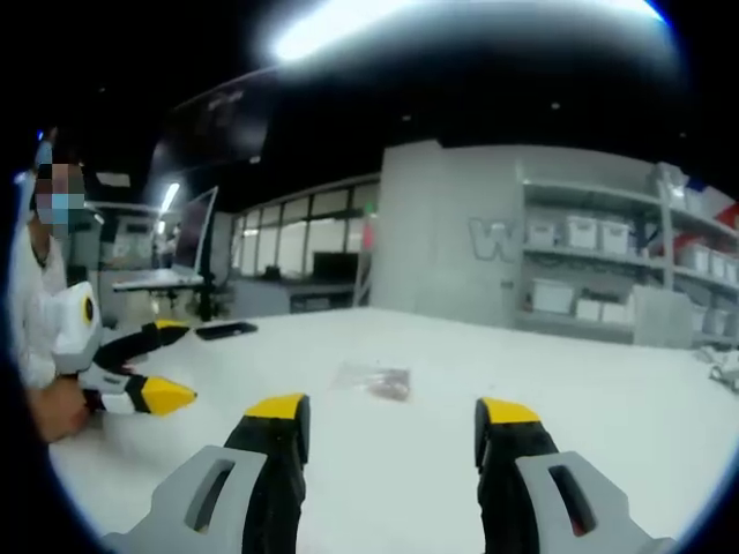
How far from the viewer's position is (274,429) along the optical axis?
0.07m

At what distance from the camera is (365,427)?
0.839 feet

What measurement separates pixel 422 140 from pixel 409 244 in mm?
1365

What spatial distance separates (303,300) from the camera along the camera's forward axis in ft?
7.63

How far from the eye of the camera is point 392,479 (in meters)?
0.17

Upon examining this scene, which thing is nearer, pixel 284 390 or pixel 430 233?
pixel 284 390

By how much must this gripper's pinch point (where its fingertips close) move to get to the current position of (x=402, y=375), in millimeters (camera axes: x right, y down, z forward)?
(15, 81, 236)

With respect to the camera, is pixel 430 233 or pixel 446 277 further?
pixel 430 233

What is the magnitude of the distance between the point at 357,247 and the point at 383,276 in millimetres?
1224

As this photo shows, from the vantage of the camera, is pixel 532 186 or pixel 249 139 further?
pixel 532 186

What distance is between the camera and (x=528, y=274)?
2.23 m

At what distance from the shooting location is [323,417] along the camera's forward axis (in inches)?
10.50

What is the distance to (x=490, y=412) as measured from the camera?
0.286 feet

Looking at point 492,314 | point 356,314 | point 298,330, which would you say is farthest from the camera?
point 492,314

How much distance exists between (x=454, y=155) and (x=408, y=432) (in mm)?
3052

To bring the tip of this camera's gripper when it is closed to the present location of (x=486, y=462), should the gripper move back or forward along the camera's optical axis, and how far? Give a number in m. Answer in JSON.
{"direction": "back", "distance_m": 0.067}

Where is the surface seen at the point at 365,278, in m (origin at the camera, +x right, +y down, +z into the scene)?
(-0.239, -0.108, 2.932)

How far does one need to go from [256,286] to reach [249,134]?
210.9cm

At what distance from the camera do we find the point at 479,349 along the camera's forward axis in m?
0.62

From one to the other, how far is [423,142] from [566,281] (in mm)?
2320

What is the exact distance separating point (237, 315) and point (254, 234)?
2.71 m

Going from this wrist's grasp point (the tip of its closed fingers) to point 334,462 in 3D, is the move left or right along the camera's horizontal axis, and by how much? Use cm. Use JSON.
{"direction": "left", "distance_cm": 6.0}

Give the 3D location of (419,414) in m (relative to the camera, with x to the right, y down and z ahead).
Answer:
(0.045, 0.168, 0.292)

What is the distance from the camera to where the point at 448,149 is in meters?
2.62

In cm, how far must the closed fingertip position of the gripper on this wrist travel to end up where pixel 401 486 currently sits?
12.4

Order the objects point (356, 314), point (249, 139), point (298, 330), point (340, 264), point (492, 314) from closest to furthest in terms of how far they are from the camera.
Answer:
point (249, 139) → point (298, 330) → point (356, 314) → point (492, 314) → point (340, 264)

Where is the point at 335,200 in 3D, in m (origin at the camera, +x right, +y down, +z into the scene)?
(-0.886, -1.552, 4.101)
